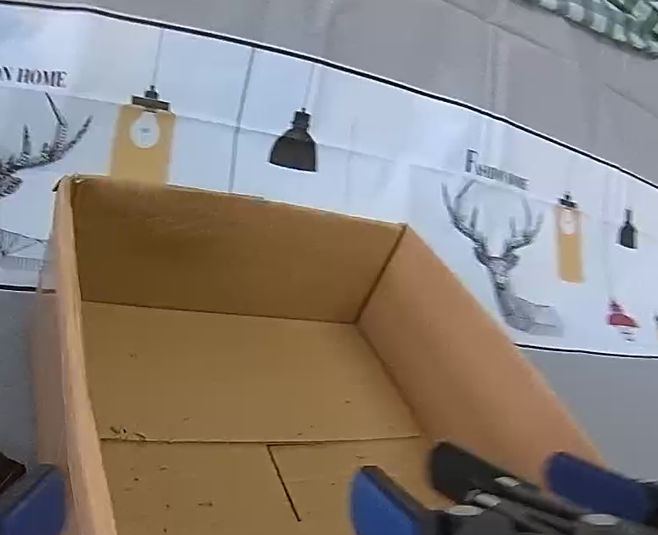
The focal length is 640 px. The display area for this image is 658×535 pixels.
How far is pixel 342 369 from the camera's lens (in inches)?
19.74

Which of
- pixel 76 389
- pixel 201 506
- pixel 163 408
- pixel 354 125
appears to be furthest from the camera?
pixel 354 125

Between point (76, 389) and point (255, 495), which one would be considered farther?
point (255, 495)

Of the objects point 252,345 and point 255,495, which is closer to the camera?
point 255,495

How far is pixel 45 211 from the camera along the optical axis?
0.554 metres

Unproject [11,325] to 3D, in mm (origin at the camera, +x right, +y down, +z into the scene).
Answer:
(-235, 41, 428)

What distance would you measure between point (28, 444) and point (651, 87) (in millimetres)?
1097

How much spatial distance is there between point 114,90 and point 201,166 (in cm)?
12.2

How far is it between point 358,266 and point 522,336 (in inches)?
12.98

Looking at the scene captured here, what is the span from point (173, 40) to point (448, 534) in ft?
1.964

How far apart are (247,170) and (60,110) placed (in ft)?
0.684

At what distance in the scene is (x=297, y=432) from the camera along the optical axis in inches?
16.67

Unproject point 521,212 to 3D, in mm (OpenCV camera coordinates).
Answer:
(269, -79, 852)

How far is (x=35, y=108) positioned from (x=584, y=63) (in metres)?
0.777

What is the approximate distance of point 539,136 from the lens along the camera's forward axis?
865 millimetres

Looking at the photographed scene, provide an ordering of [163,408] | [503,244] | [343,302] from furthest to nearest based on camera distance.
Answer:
[503,244] > [343,302] > [163,408]

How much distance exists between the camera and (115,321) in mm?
439

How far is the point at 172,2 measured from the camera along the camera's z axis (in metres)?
0.591

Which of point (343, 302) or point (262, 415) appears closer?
point (262, 415)

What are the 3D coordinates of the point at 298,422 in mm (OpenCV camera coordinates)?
(-20, 107, 432)

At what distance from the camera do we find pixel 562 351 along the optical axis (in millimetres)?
765

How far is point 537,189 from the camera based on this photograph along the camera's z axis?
0.869 meters

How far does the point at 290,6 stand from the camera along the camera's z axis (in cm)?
64.9
